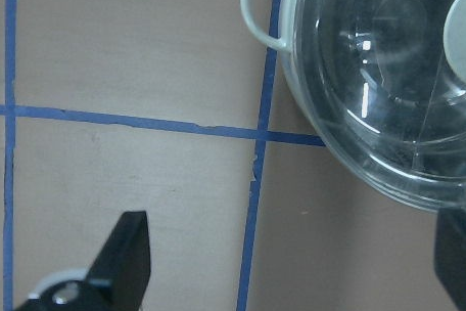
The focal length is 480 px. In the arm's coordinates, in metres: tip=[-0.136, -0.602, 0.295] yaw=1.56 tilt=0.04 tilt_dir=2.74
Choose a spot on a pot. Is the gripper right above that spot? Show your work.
Pot: at (412, 46)
Where the gripper would land: (271, 96)
Gap right in the image ≈ 0.113 m
Gap up in the image ≈ 0.046 m
Image right, in the arm's axes = (cos(yaw), sin(yaw)) = (cos(1.56), sin(1.56)) = (0.011, 1.000)
Image up, in the arm's axes = (-sin(yaw), cos(yaw)) = (-1.000, 0.011)
Move = gap right × image right + gap up × image up = 0.113 × (0.011, 1.000) + 0.046 × (-1.000, 0.011) = (-0.045, 0.114) m
Target = tip + move = (-0.136, -0.602) + (-0.045, 0.114) = (-0.181, -0.488) m
Length of the move = √((-0.045)² + 0.114²) = 0.123 m
Lined up (within 0.02 m)? 0.123 ≥ 0.02, so no
